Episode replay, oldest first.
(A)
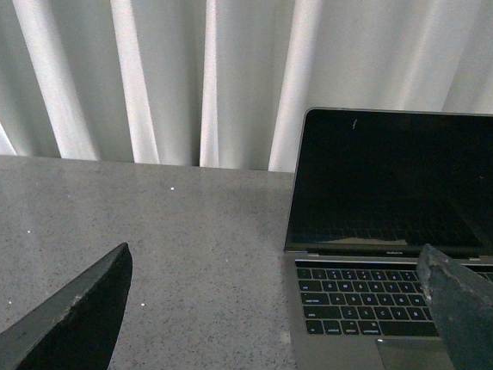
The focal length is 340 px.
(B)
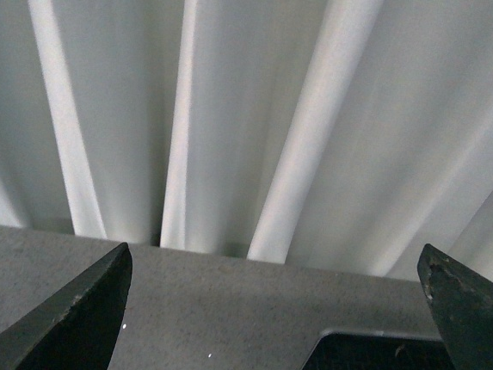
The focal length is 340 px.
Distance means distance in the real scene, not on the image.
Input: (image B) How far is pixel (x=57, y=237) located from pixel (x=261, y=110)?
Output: 13.4 inches
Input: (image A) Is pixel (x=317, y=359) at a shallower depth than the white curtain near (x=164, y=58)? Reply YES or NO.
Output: YES
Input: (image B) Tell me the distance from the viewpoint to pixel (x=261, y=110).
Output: 16.3 inches
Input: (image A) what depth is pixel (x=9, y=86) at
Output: 23.9 inches
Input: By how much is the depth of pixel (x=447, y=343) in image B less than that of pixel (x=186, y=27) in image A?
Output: 17.8 inches
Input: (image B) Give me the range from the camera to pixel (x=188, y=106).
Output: 13.6 inches
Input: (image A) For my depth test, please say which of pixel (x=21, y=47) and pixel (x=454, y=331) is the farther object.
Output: pixel (x=21, y=47)
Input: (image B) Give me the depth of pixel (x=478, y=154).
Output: 15.4 inches
